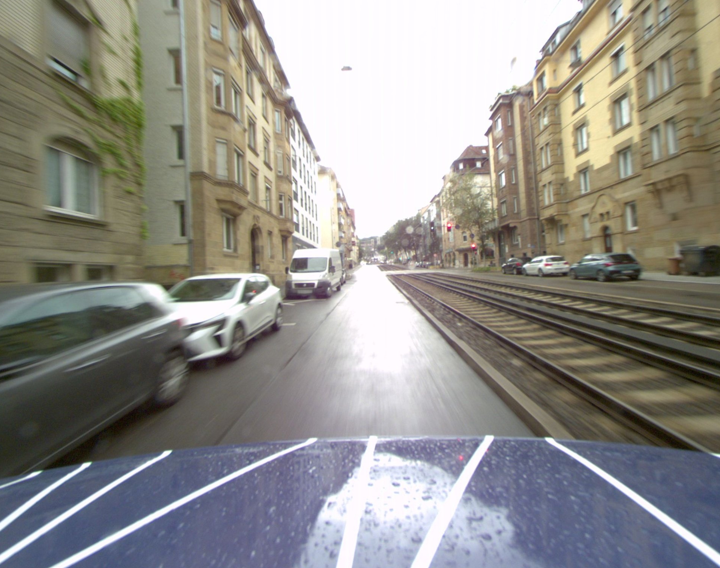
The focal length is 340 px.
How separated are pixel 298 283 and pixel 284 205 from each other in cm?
1263

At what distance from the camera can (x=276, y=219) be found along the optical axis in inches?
982

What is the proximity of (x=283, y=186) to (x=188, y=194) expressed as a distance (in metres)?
12.4

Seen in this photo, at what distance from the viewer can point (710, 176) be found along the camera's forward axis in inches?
598

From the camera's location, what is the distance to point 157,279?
14566mm

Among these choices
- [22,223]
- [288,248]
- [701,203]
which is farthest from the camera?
[288,248]

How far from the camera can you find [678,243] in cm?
1731

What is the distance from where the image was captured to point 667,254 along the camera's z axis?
18.0 metres

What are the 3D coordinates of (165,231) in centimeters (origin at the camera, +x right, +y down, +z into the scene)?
(-807, -223, 1455)

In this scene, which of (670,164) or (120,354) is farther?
(670,164)

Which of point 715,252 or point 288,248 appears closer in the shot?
point 715,252

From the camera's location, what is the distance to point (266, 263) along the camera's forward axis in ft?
73.5

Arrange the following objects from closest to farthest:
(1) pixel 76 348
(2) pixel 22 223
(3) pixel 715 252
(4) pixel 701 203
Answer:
(1) pixel 76 348 → (2) pixel 22 223 → (3) pixel 715 252 → (4) pixel 701 203

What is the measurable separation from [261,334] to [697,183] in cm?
2072

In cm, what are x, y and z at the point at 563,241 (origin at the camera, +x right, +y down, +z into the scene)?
(1752, -368, 2861)

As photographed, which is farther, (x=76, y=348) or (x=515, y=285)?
(x=515, y=285)

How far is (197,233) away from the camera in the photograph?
47.5 feet

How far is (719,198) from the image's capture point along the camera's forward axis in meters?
14.9

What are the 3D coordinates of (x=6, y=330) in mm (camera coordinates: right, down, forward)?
(-2442, 312, 2511)

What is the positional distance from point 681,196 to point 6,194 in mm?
25899

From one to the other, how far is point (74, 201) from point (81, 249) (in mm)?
1275

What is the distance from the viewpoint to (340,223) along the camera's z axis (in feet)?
223

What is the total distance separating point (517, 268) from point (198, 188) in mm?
23712
